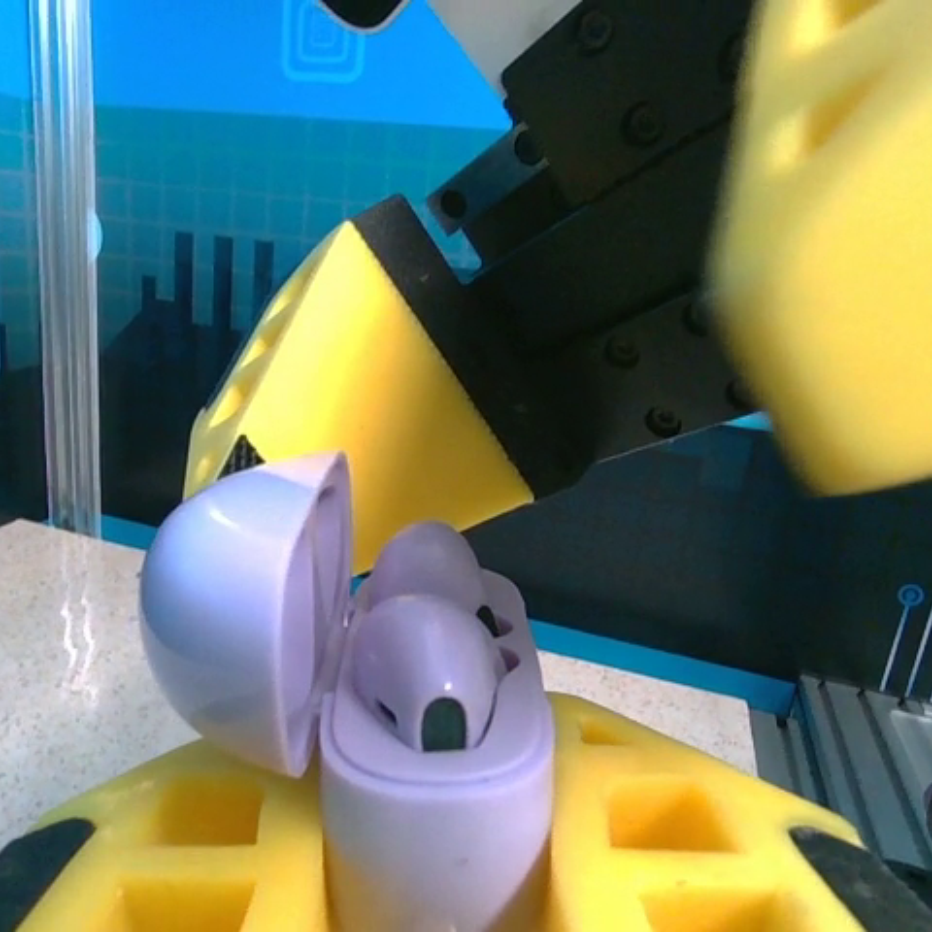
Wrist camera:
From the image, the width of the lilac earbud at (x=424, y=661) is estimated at 1.2 cm.
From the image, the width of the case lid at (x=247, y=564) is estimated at 1.8 cm.
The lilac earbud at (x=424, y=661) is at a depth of 6.1 cm.
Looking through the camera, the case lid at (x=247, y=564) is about 6.0 cm away.
